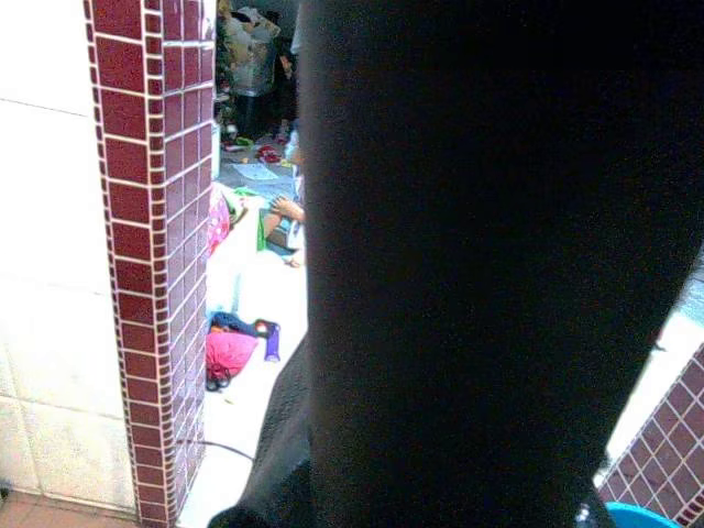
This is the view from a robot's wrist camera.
The maroon-tiled pillar at pixel <149, 253> is how far from the camera in inches? Just the number. Don't guess: give N/A if it isn't shown.
=> 21.0
